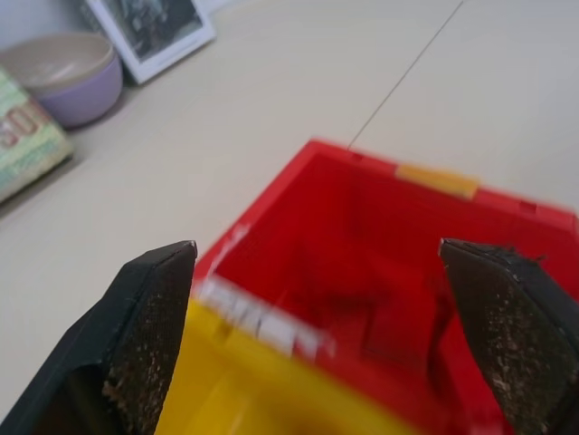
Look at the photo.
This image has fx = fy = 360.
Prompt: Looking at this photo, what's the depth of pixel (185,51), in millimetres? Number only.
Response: 530

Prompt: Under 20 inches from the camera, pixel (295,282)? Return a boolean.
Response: True

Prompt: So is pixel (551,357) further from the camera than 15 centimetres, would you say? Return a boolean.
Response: False

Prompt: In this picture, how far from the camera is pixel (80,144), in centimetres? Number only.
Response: 41.4

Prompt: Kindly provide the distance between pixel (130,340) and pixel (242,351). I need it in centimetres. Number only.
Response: 8.4

